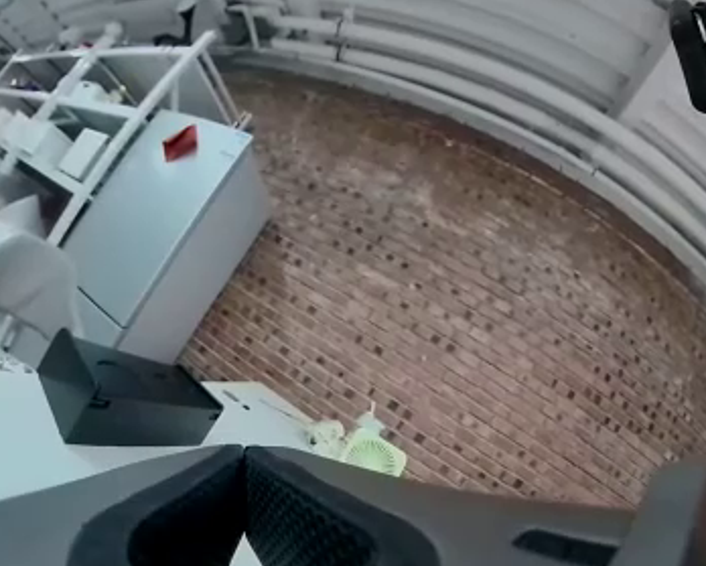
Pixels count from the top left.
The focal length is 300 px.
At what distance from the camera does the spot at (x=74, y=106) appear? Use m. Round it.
1.09
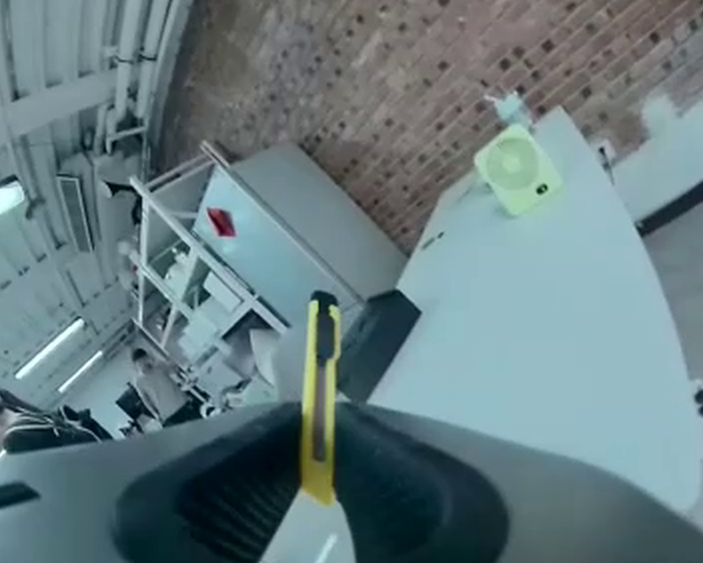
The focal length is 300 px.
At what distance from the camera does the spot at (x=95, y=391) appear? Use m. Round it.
4.05
